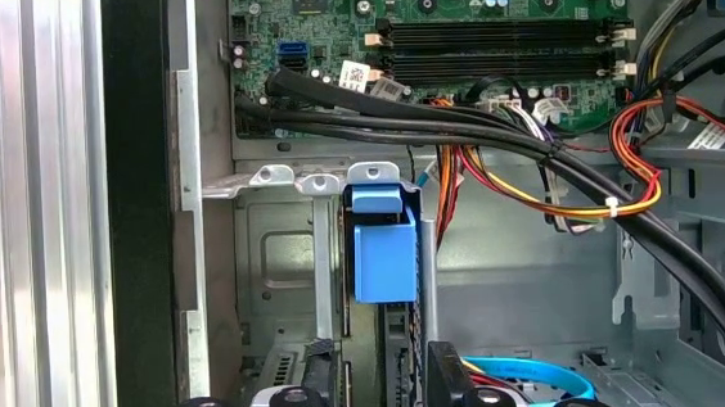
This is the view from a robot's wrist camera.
Operator: With the gripper opened to 0.01 m, will the blue block at x=384, y=247 fit between the fingers? (yes/no)
Robot: No
Operator: So how far away from us is the blue block at x=384, y=247 in this picture?
Robot: The depth of the blue block at x=384, y=247 is 0.171 m.
